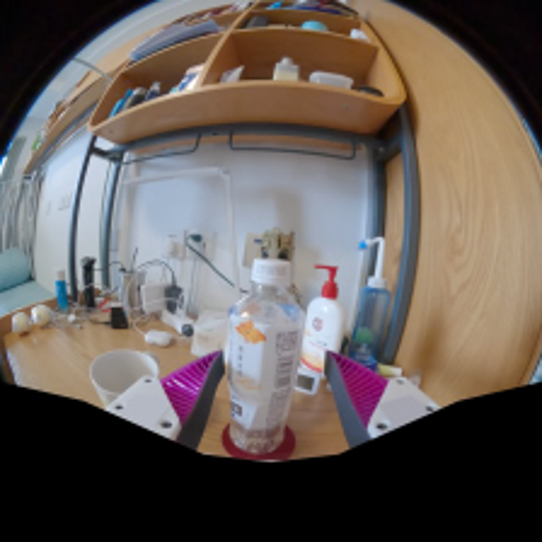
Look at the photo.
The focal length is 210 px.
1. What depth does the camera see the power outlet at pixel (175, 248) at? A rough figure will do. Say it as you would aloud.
Five hundred sixty-seven millimetres
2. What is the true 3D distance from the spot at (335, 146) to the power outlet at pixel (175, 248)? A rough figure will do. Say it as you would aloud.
Five hundred twenty-six millimetres
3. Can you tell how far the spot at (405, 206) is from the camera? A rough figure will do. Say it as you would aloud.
Three hundred thirty-three millimetres
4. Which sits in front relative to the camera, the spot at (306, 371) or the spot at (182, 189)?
The spot at (306, 371)
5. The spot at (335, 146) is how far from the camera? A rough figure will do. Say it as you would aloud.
Four hundred sixty-eight millimetres
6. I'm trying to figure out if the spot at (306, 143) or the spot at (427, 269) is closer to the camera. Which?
The spot at (427, 269)
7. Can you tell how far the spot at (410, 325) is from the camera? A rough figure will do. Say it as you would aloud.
Three hundred thirty millimetres
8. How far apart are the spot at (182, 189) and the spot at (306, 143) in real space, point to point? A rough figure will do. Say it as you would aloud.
Three hundred seventy-four millimetres
